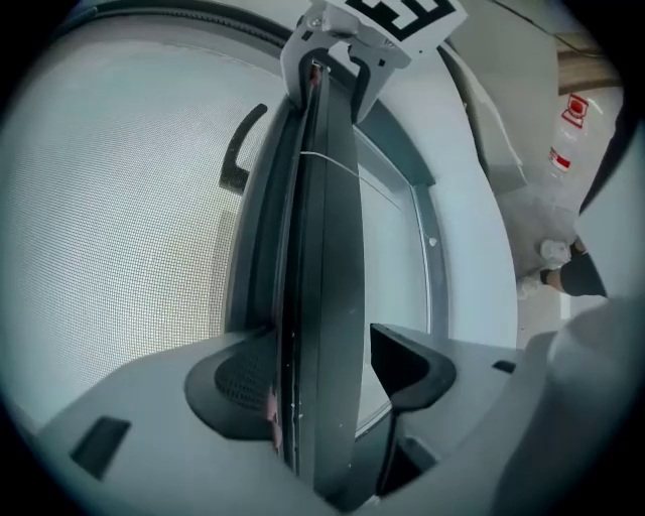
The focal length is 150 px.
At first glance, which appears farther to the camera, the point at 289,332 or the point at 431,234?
the point at 431,234

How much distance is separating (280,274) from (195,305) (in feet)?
0.34

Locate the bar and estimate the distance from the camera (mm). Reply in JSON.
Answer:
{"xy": [320, 263], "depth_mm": 126}

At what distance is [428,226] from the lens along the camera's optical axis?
620 mm

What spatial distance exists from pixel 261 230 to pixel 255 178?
4.0 centimetres

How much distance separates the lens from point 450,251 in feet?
1.83

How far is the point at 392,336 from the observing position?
0.220ft

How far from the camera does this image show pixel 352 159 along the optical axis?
154mm

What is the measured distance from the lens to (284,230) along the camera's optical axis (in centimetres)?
10.2

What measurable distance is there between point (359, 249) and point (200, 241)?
0.17 metres

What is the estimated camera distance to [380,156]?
538 mm

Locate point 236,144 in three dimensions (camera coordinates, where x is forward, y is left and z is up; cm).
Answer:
(13.0, 9.3, 12.1)

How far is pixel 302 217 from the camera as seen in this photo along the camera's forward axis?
0.11 meters

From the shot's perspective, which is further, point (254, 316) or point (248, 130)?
point (248, 130)

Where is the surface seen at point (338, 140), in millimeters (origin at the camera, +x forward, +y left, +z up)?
(145, -17, 129)

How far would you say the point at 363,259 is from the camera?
6.81 inches

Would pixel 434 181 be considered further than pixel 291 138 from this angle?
Yes

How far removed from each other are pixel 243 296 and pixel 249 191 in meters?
0.07
